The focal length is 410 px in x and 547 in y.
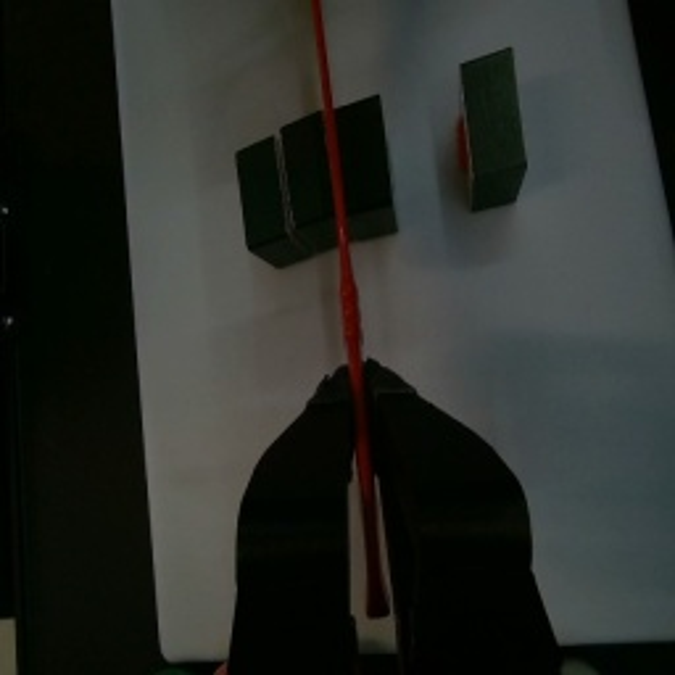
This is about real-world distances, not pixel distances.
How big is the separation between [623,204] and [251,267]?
0.19 m

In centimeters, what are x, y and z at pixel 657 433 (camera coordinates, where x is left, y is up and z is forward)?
(-13.5, -3.1, 17.4)

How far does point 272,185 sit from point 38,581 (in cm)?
25.7

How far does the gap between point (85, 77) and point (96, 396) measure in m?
0.17

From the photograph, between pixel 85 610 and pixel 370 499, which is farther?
pixel 85 610

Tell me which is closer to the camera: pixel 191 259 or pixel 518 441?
pixel 518 441

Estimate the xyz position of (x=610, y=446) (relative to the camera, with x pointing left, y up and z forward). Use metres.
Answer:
(-0.118, -0.036, 0.179)

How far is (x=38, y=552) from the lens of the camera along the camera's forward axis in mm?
272

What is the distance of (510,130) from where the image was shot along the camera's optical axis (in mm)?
160

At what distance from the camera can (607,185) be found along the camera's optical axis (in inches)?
7.28

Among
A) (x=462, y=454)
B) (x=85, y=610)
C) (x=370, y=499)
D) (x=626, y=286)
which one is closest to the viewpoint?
(x=462, y=454)

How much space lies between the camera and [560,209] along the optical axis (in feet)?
0.62

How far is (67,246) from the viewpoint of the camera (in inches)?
11.02

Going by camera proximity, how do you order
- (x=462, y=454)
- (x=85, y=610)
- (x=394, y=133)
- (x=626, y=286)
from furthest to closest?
(x=85, y=610)
(x=394, y=133)
(x=626, y=286)
(x=462, y=454)

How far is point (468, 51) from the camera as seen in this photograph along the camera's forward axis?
20.7 cm

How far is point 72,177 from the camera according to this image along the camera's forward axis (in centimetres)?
28.2

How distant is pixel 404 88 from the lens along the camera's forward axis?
0.21m

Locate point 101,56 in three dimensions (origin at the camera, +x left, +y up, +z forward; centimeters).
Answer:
(16.4, 14.5, 28.0)

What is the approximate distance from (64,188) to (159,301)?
0.344 feet

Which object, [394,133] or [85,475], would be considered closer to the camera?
[394,133]

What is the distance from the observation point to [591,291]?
0.18 metres

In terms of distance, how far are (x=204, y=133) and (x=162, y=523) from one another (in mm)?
178

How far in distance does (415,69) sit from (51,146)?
0.839ft
